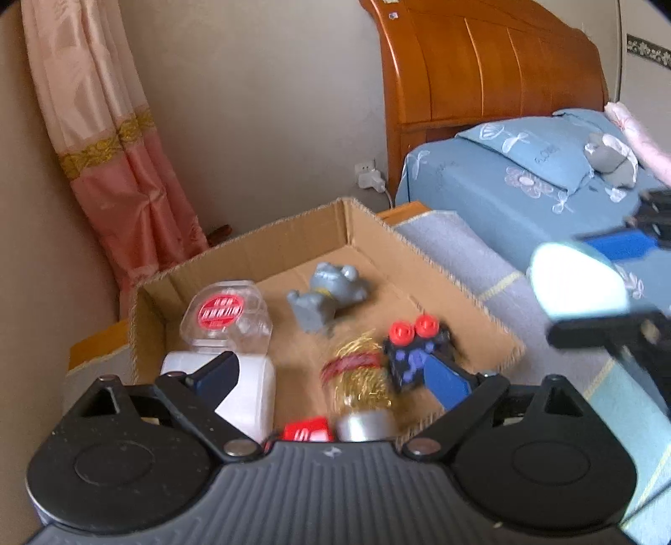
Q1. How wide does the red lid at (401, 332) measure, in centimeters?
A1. 1.9 centimeters

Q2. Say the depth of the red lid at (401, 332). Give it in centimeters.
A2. 22.7 centimeters

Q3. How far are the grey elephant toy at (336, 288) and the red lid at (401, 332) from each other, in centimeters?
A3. 7.1 centimeters

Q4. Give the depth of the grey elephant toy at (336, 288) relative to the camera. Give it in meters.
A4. 0.268 meters

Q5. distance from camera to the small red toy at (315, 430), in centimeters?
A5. 18.4 centimeters

